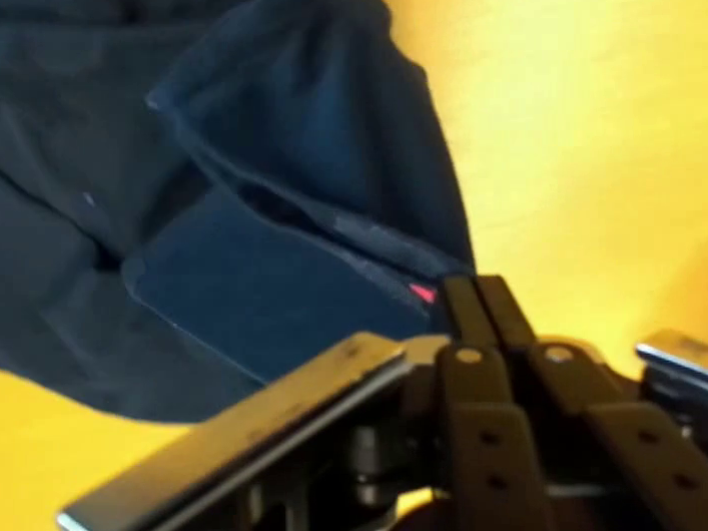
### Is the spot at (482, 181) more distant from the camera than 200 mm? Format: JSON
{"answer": true}

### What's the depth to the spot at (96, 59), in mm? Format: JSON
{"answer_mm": 342}

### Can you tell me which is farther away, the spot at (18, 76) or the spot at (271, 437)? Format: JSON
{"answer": "spot at (18, 76)"}

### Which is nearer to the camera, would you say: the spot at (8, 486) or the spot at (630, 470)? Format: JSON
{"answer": "spot at (630, 470)"}

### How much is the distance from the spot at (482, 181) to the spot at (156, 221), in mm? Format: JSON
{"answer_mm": 167}

